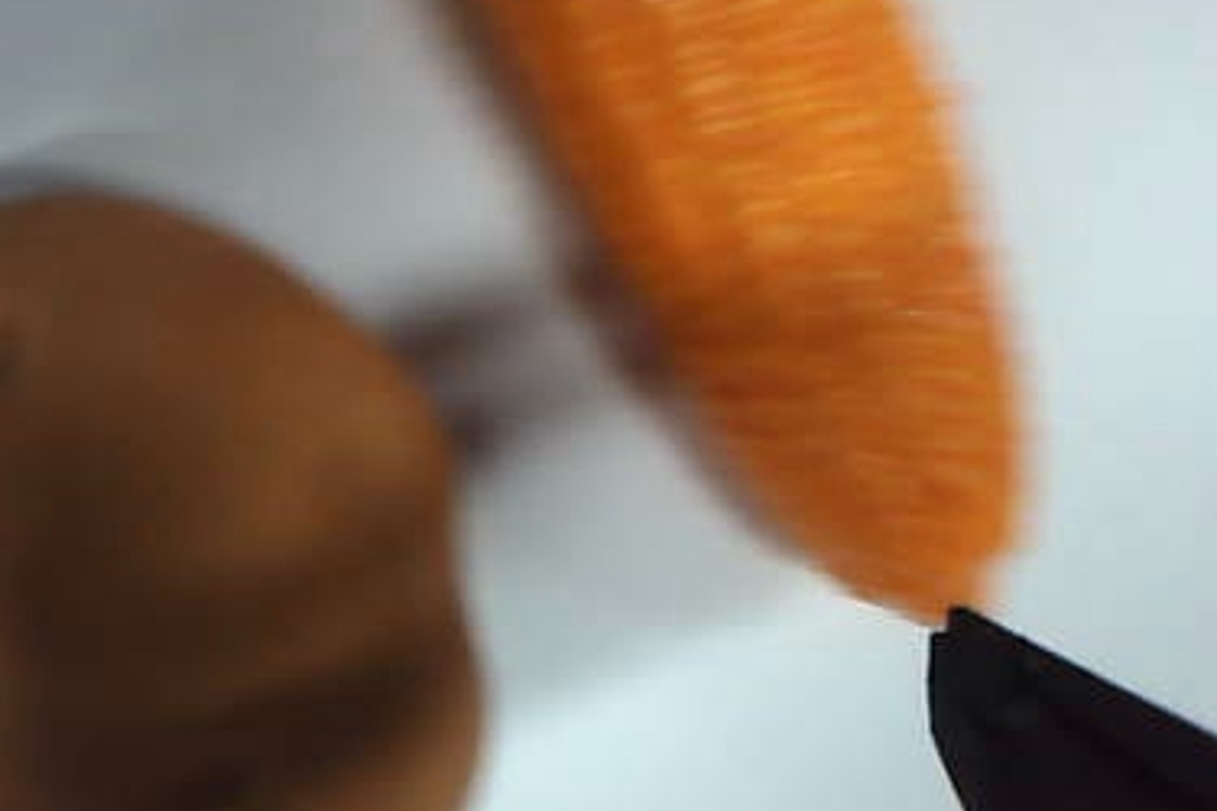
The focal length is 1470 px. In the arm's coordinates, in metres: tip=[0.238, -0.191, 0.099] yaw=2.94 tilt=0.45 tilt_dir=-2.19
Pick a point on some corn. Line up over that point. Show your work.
Corn: at (725, 111)
Spot straight below the gripper: (388, 628)
Error right in the image ≈ 0.042 m
Error up in the image ≈ 0.060 m
Image right, in the arm's axes = (cos(yaw), sin(yaw)) = (cos(2.94), sin(2.94)) = (-0.980, 0.200)
Image up, in the arm's axes = (-sin(yaw), cos(yaw)) = (-0.200, -0.980)
Move = error right * image right + error up * image up = 0.042 * (-0.980, 0.200) + 0.060 * (-0.200, -0.980) = (-0.053, -0.050) m
New position = tip + move = (0.238, -0.191) + (-0.053, -0.050) = (0.185, -0.241) m
Distance to move = sqrt((-0.053)^2 + (-0.050)^2) = 0.073 m
Lined up already (within 0.02 m)? 0.073 >= 0.02, so no
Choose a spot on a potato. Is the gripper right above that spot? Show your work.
Potato: at (173, 627)
Spot straight below the gripper: (388, 628)
Error right in the image ≈ -0.023 m
Error up in the image ≈ 0.001 m
Image right, in the arm's axes = (cos(yaw), sin(yaw)) = (cos(2.94), sin(2.94)) = (-0.980, 0.200)
Image up, in the arm's axes = (-sin(yaw), cos(yaw)) = (-0.200, -0.980)
Move = error right * image right + error up * image up = -0.023 * (-0.980, 0.200) + 0.001 * (-0.200, -0.980) = (0.022, -0.006) m
New position = tip + move = (0.238, -0.191) + (0.022, -0.006) = (0.260, -0.197) m
Distance to move = sqrt(0.022^2 + (-0.006)^2) = 0.023 m
Lined up (within 0.02 m)? 0.023 >= 0.02, so no
